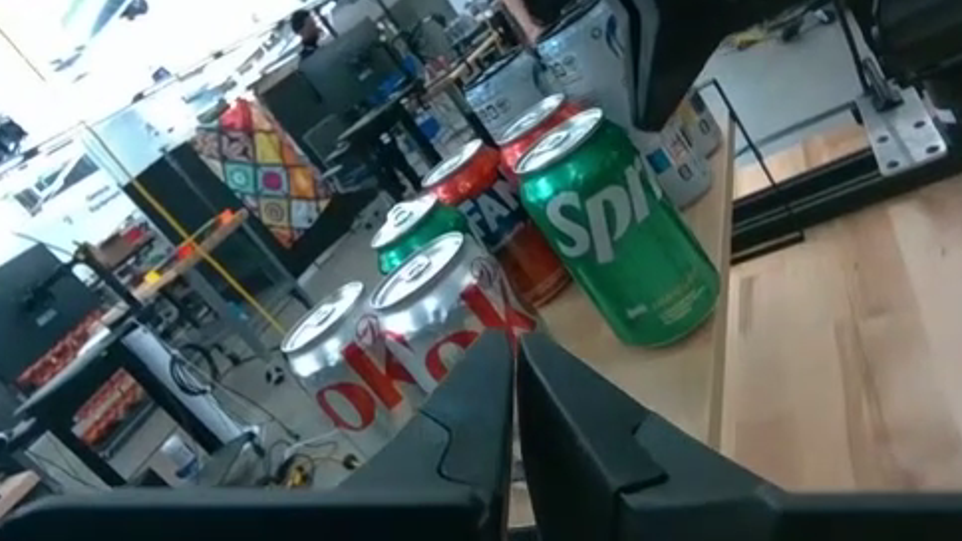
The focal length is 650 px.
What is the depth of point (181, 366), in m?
3.242
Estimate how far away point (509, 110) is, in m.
0.460
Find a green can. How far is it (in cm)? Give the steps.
Location: (615, 229)
Edge pixels: (550, 132), (687, 334)
Size in the image = √((687 − 550)² + (334 − 132)²) = 244 px
Physical size ≈ 12.7 cm
Distance from the camera = focal length × physical size ÷ size in the image = 650 × 12.7 ÷ 244 = 33.8 cm
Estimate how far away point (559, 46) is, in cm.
42.7
